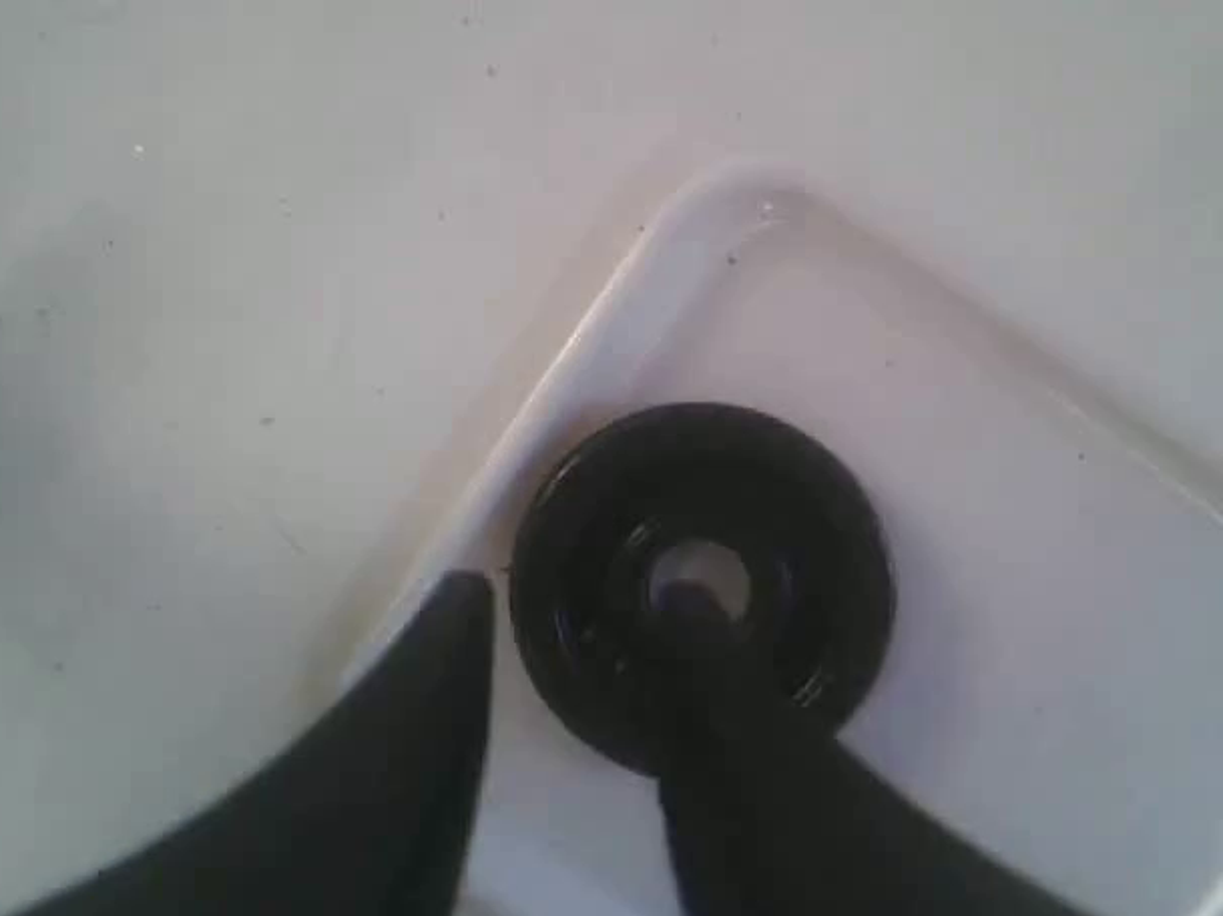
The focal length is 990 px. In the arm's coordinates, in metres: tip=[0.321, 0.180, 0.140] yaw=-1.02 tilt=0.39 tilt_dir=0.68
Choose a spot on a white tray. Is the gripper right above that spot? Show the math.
White tray: pixel (1043, 708)
Going straight down, the gripper lands at: (591, 587)
Gap right in the picture ≈ 0.108 m
Gap up in the picture ≈ -0.027 m
Picture right, in the arm's axes = (cos(yaw), sin(yaw)) = (cos(-1.02), sin(-1.02)) = (0.523, -0.852)
Picture up, in the arm's axes = (-sin(yaw), cos(yaw)) = (0.852, 0.523)
Move = gap right · picture right + gap up · picture up = 0.108 · (0.523, -0.852) + (-0.027) · (0.852, 0.523) = (0.033, -0.106) m
New position = tip + move = (0.321, 0.180) + (0.033, -0.106) = (0.354, 0.074) m
Length of the move = √(0.033² + (-0.106)²) = 0.111 m
Lined up (within 0.02 m)? 0.111 ≥ 0.02, so no
